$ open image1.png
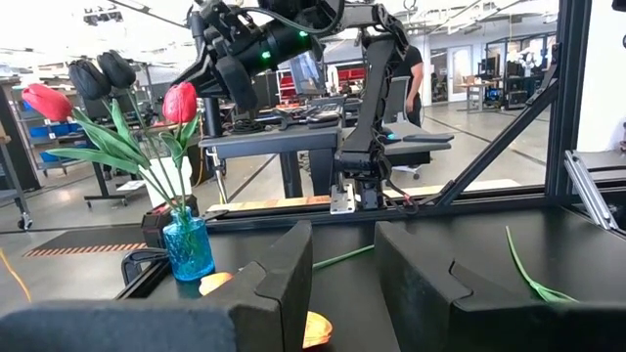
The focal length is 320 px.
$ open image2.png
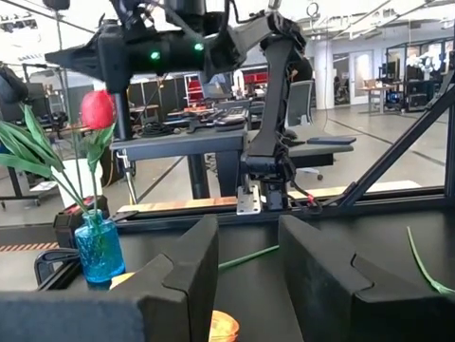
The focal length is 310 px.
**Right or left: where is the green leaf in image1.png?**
left

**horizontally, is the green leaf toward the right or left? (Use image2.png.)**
left

